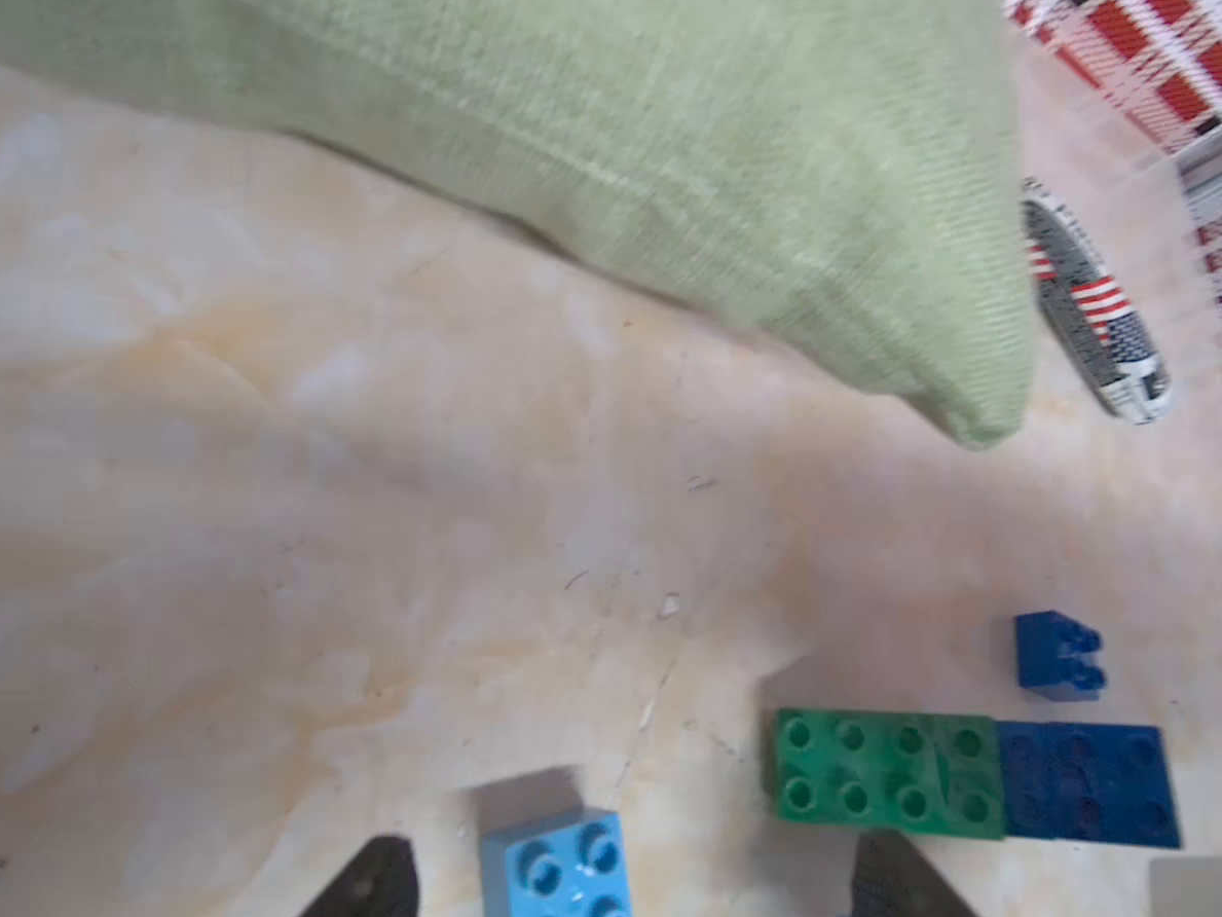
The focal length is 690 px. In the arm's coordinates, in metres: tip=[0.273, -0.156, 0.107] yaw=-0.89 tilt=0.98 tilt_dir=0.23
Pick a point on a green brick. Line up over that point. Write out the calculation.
Green brick: pixel (864, 768)
Going straight down, the gripper lands at: (421, 826)
Offset right in the picture ≈ 0.121 m
Offset up in the picture ≈ 0.011 m
Picture right, in the arm's axes = (cos(yaw), sin(yaw)) = (cos(-0.89), sin(-0.89)) = (0.629, -0.777)
Picture up, in the arm's axes = (-sin(yaw), cos(yaw)) = (0.777, 0.629)
Move = offset right · picture right + offset up · picture up = 0.121 · (0.629, -0.777) + 0.011 · (0.777, 0.629) = (0.085, -0.087) m
Goal = tip + move = (0.273, -0.156) + (0.085, -0.087) = (0.358, -0.243) m
Distance to move = √(0.085² + (-0.087)²) = 0.122 m
Lined up before moving (within 0.02 m)? 0.122 ≥ 0.02, so no
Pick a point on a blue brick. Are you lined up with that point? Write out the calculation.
Blue brick: pixel (556, 866)
Going straight down, the gripper lands at: (421, 826)
Offset right in the picture ≈ 0.026 m
Offset up in the picture ≈ -0.008 m
Picture right, in the arm's axes = (cos(yaw), sin(yaw)) = (cos(-0.89), sin(-0.89)) = (0.629, -0.777)
Picture up, in the arm's axes = (-sin(yaw), cos(yaw)) = (0.777, 0.629)
Move = offset right · picture right + offset up · picture up = 0.026 · (0.629, -0.777) + (-0.008) · (0.777, 0.629) = (0.010, -0.025) m
Goal = tip + move = (0.273, -0.156) + (0.010, -0.025) = (0.283, -0.181) m
Distance to move = √(0.010² + (-0.025)²) = 0.027 m
Lined up (within 0.02 m)? 0.027 ≥ 0.02, so no
